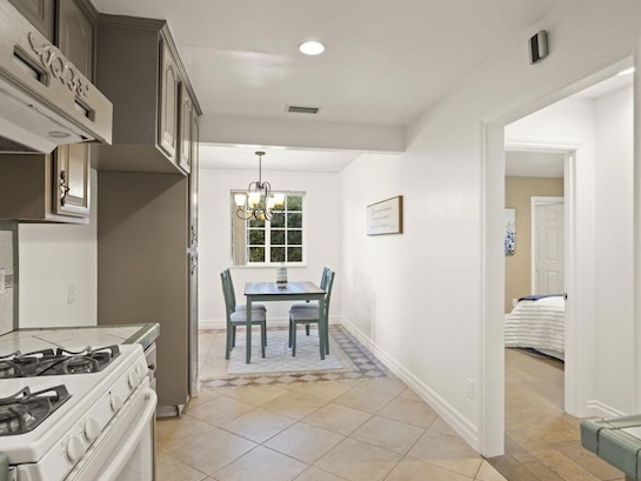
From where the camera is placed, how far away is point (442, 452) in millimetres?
2465

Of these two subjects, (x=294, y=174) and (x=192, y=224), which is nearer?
(x=192, y=224)

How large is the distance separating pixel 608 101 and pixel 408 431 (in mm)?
2784

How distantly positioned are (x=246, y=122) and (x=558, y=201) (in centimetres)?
568

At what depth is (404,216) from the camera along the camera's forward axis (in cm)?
379

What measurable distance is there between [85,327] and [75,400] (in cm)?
110

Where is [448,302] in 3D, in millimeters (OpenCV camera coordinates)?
(933, 453, 2871)

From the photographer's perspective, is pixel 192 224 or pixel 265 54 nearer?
pixel 265 54

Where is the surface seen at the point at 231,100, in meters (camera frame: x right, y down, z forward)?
(-0.69, -1.09, 3.08)

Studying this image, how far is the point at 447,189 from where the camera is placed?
291cm

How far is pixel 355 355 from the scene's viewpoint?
4573 mm

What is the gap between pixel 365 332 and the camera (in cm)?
511

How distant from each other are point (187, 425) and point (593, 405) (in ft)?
9.77

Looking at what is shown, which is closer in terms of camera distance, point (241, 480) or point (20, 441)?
point (20, 441)

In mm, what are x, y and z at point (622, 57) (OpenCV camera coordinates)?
(1163, -706, 1512)

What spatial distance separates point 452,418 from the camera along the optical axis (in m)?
2.79

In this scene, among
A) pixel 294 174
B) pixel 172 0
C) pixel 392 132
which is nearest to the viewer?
pixel 172 0

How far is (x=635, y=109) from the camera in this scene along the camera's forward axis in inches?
56.8

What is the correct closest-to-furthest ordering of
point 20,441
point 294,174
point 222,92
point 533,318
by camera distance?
point 20,441, point 222,92, point 533,318, point 294,174

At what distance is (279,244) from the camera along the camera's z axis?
637cm

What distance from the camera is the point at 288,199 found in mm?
6378

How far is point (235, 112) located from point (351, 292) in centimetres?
331

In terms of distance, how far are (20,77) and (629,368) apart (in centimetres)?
354
